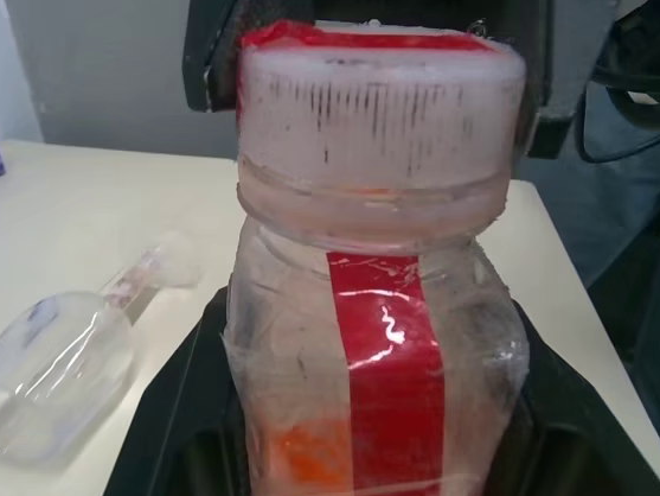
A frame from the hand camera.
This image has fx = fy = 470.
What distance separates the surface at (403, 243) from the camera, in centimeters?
Around 6.1 cm.

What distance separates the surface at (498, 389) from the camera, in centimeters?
Around 6.1 cm.

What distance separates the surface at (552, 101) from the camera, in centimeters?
Around 5.7 cm.

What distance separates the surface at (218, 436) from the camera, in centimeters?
Around 5.8 cm.

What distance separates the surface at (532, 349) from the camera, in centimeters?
Around 7.0 cm.

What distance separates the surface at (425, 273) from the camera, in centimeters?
Around 6.2 cm.

